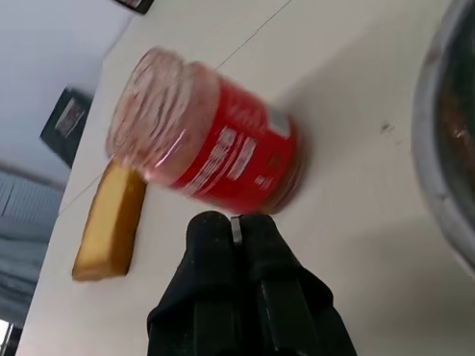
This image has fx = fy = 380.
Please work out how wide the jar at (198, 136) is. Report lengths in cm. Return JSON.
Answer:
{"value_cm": 5.2}
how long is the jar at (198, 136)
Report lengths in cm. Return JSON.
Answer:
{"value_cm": 9.3}
